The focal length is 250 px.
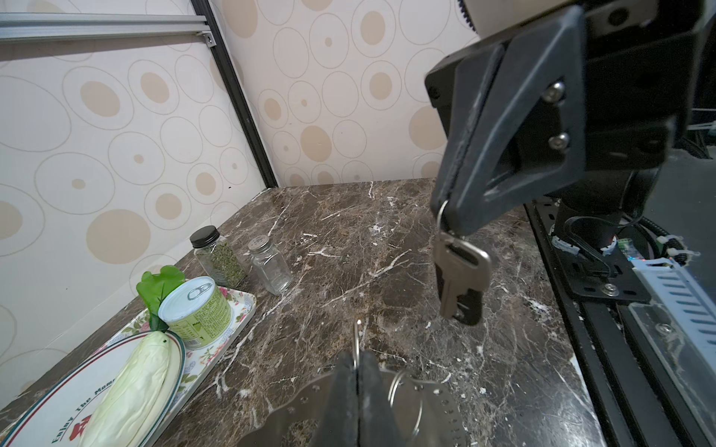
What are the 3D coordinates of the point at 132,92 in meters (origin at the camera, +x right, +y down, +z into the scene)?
(-0.470, -0.259, 0.527)

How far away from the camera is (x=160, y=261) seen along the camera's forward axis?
1.904ft

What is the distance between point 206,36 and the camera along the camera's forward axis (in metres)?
0.658

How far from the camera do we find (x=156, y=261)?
0.570 meters

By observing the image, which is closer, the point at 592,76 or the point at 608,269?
the point at 592,76

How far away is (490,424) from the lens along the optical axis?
0.730 ft

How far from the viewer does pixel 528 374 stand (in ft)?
0.806

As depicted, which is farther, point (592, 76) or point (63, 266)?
point (63, 266)

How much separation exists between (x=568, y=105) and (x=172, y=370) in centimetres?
42.9

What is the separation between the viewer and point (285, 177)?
874mm

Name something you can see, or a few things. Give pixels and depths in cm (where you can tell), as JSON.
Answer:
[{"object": "keyring", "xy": [419, 414]}, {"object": "keys", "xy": [459, 275], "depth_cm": 10.1}]

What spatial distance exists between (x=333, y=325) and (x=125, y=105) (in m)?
0.600

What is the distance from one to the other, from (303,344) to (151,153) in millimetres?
545

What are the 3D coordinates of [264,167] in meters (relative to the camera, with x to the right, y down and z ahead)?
(-0.305, -0.179, 0.848)

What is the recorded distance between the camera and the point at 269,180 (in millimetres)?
869

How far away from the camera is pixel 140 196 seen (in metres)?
0.544

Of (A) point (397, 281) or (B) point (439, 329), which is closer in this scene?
(B) point (439, 329)

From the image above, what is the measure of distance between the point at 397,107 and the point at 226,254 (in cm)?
50.3
